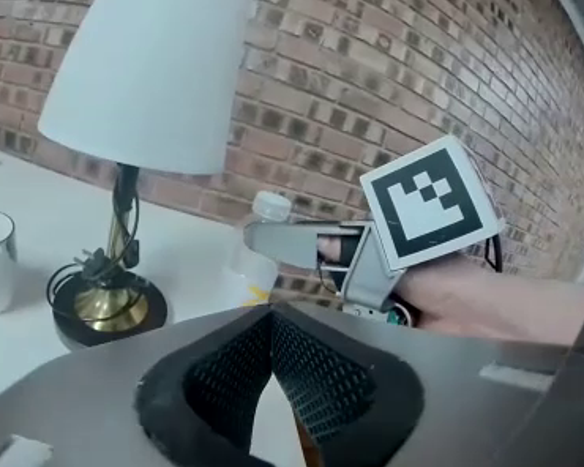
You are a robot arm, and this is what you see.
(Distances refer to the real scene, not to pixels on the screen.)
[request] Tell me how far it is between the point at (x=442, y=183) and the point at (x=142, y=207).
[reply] Approx. 58 cm.
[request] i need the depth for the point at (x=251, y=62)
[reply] Approx. 44 cm.
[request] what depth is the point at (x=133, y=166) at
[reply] Approx. 17 cm.
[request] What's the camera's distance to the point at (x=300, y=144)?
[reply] Approx. 56 cm.
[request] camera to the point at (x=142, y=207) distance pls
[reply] Approx. 50 cm.
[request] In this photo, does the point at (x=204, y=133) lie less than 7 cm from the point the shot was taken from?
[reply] No.
